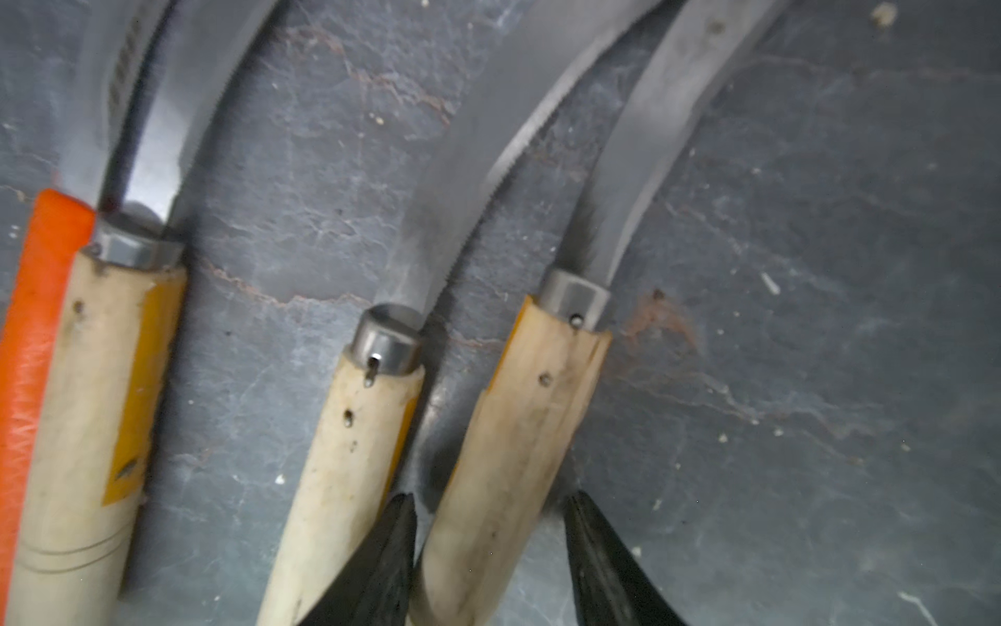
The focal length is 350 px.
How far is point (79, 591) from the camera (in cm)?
10.2
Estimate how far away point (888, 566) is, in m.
0.089
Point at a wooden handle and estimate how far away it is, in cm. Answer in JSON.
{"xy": [530, 412], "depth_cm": 7.5}
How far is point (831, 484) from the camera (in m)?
0.087
